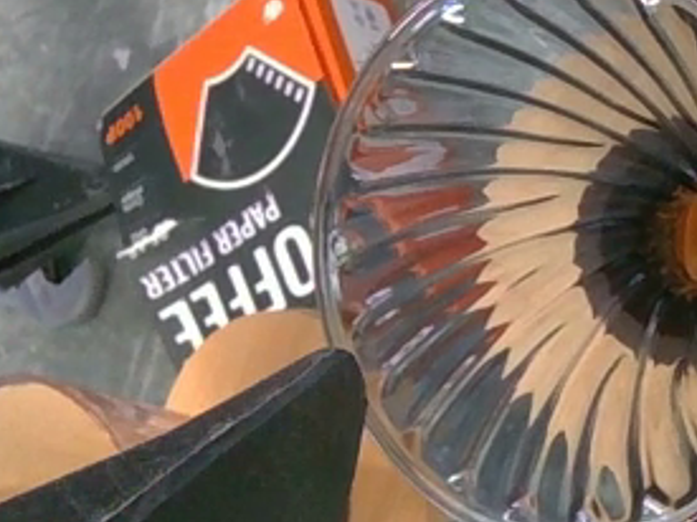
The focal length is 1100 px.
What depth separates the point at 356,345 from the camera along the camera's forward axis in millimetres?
225

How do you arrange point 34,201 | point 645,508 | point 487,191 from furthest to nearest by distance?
point 34,201 → point 487,191 → point 645,508

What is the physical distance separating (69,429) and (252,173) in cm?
17.1

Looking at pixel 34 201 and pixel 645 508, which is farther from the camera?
pixel 34 201

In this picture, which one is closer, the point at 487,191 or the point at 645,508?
the point at 645,508

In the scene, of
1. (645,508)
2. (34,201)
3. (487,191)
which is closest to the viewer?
(645,508)

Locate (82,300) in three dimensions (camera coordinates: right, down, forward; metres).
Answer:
(-0.127, 0.019, 0.610)

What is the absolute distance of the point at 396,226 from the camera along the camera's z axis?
0.232 meters

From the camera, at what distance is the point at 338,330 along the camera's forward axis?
0.742 ft

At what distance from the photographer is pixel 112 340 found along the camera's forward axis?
613 mm

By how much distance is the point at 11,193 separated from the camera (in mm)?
530

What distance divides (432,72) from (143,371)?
0.406 m

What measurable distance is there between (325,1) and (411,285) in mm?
243

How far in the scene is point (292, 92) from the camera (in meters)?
0.447

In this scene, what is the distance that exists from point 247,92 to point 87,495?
1.214 feet

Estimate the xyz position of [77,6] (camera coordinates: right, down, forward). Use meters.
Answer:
(-0.136, -0.134, 0.631)

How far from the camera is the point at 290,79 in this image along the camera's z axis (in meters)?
0.447

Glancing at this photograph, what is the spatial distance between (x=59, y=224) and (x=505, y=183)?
32.7 cm

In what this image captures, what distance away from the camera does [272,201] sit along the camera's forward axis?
18.02 inches

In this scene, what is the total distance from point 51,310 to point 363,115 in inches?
16.85

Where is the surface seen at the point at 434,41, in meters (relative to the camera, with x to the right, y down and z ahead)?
(0.017, -0.042, 0.213)

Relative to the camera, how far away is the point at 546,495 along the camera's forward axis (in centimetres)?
20.6
